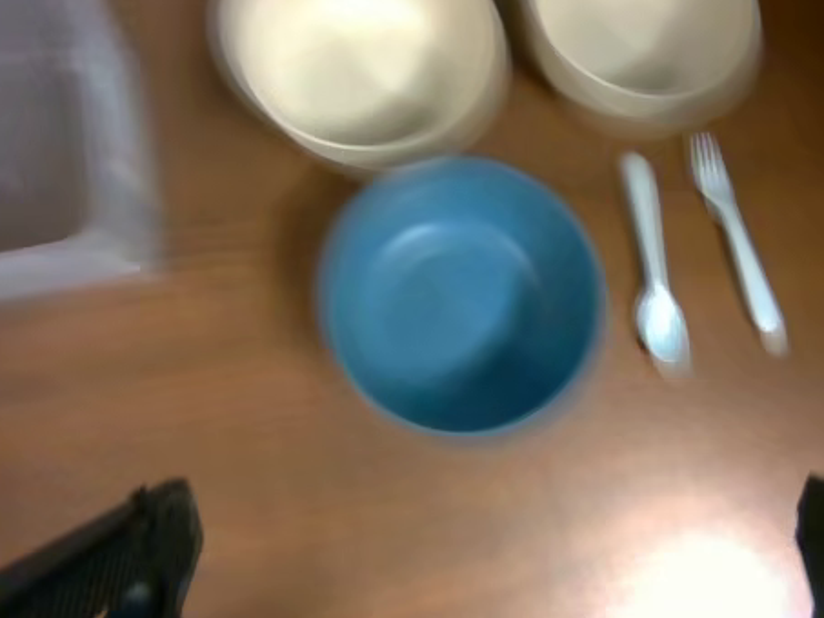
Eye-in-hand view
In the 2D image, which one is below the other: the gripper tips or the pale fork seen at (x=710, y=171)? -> In the 2D image, the gripper tips are below the pale fork seen at (x=710, y=171).
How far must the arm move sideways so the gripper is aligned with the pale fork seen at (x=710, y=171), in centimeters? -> About 17.7 centimeters to the right, I think.
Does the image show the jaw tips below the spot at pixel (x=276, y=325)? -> Yes.
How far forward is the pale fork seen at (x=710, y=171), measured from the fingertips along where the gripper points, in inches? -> 15.6 inches.
